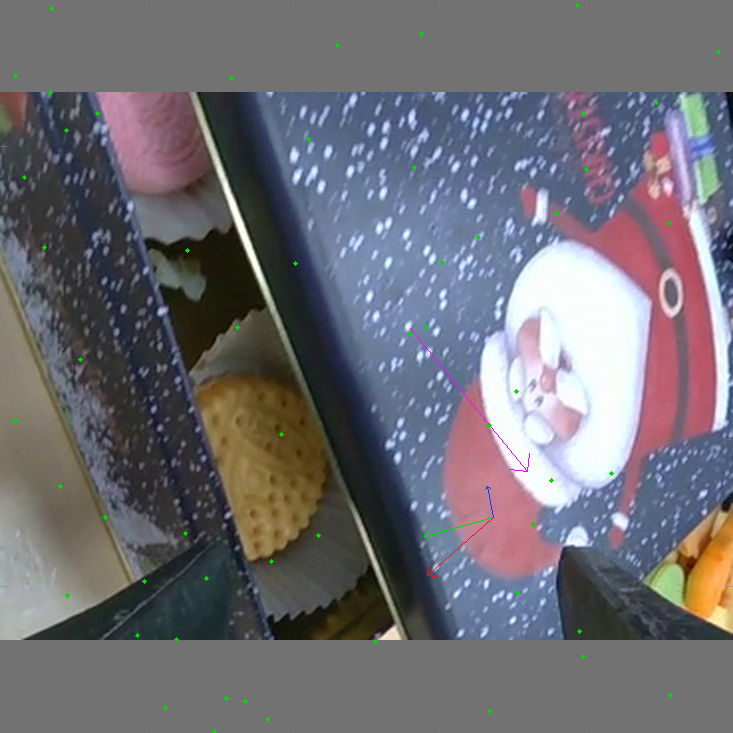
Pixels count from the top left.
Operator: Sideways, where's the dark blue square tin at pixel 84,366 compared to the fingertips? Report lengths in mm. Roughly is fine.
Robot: 62 to the left
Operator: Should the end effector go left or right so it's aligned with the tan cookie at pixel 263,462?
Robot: left
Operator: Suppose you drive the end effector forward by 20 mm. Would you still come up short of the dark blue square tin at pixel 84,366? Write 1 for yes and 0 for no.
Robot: 1
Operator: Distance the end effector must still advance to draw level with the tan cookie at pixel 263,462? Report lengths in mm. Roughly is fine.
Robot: 45
